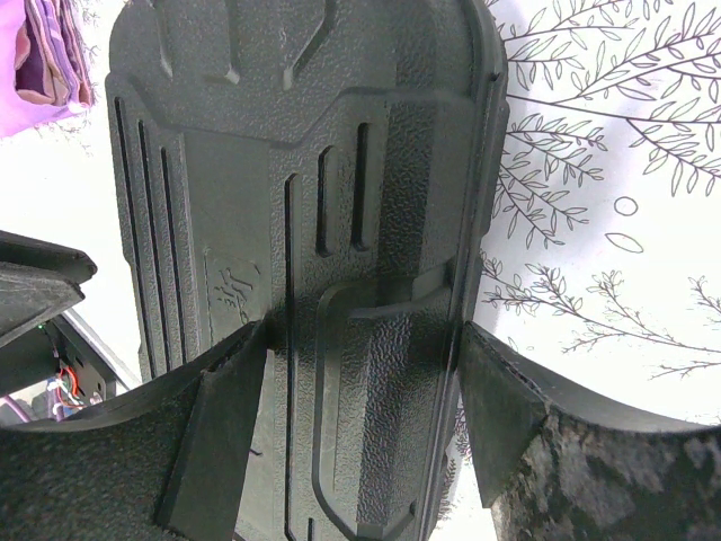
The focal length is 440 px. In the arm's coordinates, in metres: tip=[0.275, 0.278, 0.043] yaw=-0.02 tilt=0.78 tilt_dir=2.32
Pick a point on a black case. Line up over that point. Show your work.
Black case: pixel (306, 145)
Spot straight below the gripper: (362, 330)
Error right in the picture: about 0.000 m
Error up in the picture: about 0.061 m
Picture right, in the arm's axes = (cos(yaw), sin(yaw)) = (cos(-0.02), sin(-0.02)) = (1.000, -0.020)
Picture up, in the arm's axes = (-sin(yaw), cos(yaw)) = (0.020, 1.000)
Move = error right * picture right + error up * picture up = 0.000 * (1.000, -0.020) + 0.061 * (0.020, 1.000) = (0.001, 0.061) m
Target = tip + move = (0.275, 0.278) + (0.001, 0.061) = (0.276, 0.339) m
Length of the move = sqrt(0.001^2 + 0.061^2) = 0.061 m
Lined up before the move (within 0.02 m)? 0.061 >= 0.02, so no
